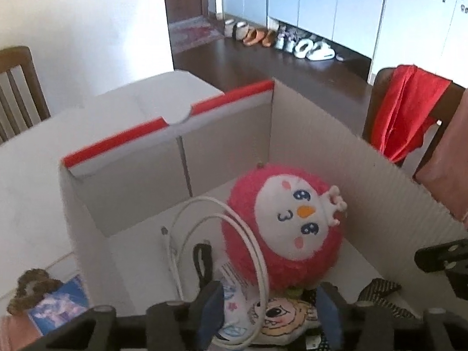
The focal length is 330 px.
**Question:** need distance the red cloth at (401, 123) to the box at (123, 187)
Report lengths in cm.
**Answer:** around 42.3cm

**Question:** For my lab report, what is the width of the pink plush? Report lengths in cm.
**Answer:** around 6.2cm

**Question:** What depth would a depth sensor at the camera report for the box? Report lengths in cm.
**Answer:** around 24.2cm

